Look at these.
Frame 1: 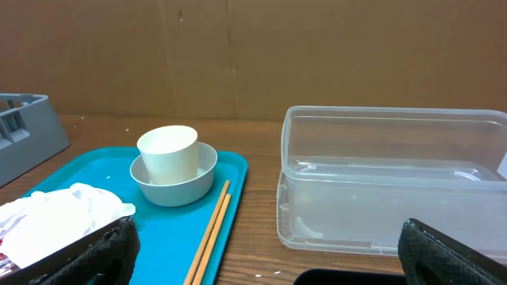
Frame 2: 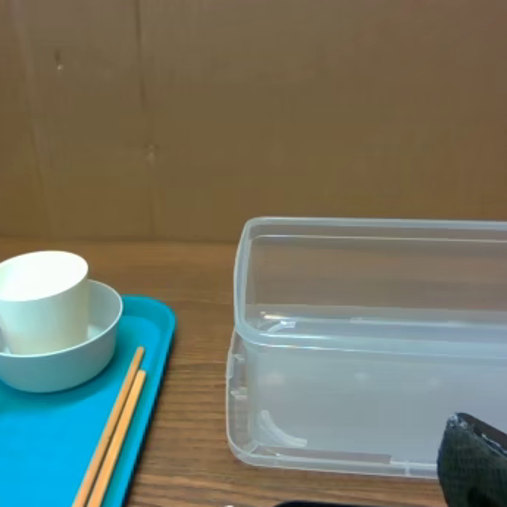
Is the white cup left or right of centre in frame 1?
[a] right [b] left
[b]

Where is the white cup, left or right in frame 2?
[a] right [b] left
[b]

